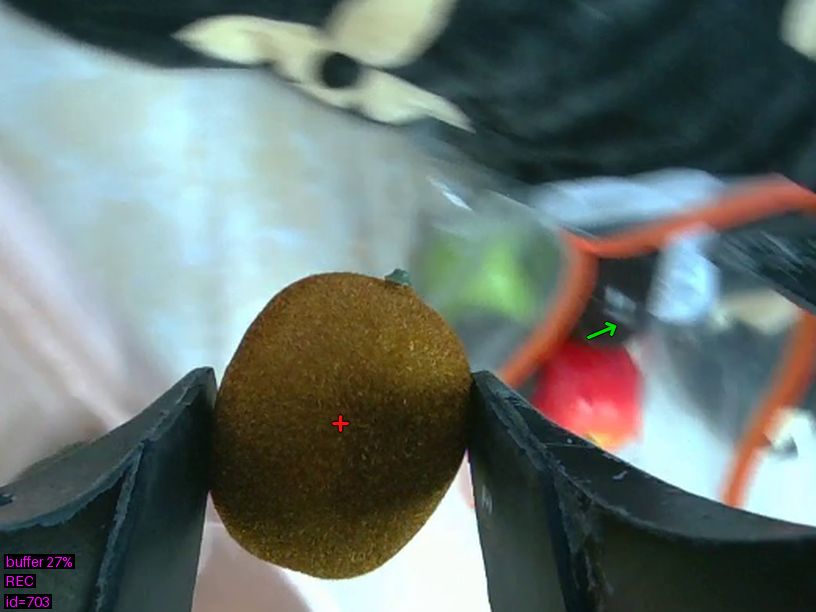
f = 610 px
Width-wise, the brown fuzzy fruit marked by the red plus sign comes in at 2.1 inches.
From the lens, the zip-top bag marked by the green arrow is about 12.8 inches away.
